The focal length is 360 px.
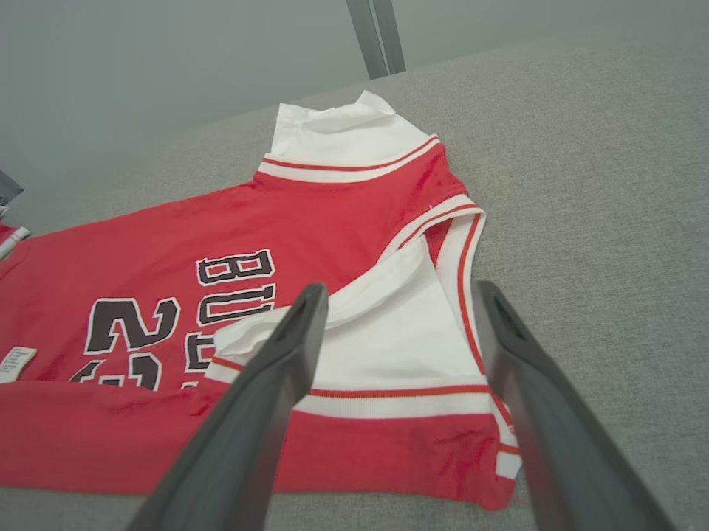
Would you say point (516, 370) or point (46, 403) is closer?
point (516, 370)

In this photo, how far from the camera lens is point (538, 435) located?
0.067m

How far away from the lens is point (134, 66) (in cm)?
73.7

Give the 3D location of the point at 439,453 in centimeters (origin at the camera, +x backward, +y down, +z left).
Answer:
(-16.5, 8.7, -3.9)

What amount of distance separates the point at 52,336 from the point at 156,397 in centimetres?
14.6

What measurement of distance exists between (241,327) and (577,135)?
0.271m

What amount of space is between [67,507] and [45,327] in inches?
6.01

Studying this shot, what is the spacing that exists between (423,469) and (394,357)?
0.177 feet

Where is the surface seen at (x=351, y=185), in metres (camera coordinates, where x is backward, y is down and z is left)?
(-0.287, -0.063, 0.001)

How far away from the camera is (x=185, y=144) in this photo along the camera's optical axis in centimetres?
46.9

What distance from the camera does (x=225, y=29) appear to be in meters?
0.673

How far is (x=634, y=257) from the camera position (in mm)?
193

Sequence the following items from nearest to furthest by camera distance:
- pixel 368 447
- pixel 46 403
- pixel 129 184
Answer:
pixel 368 447, pixel 46 403, pixel 129 184

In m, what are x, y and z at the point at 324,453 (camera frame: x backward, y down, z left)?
(-0.186, 0.096, 0.015)

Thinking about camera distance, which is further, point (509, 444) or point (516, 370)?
point (509, 444)

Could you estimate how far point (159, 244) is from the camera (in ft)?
1.072

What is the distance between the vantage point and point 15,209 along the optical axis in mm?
529

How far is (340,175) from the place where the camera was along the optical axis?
0.953ft

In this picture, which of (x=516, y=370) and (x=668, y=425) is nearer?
(x=516, y=370)

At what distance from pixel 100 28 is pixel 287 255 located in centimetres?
73.3

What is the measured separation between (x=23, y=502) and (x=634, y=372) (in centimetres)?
38.2

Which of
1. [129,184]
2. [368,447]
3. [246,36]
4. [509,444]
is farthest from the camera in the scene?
[246,36]

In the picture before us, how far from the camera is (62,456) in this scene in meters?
0.233
